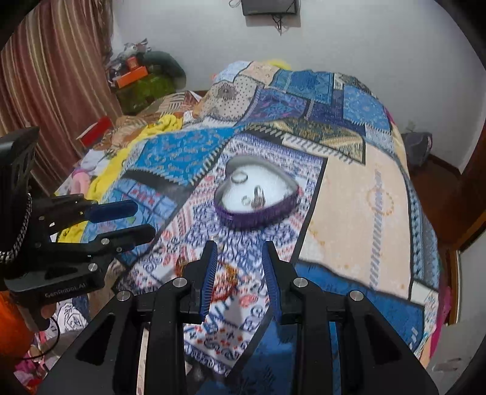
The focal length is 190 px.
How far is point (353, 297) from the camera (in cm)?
6.2
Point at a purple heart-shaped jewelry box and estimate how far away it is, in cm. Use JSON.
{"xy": [264, 215], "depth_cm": 20.4}
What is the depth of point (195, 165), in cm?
30.8
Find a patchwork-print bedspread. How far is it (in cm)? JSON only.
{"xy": [358, 229], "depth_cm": 20.6}
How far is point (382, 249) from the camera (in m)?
0.183
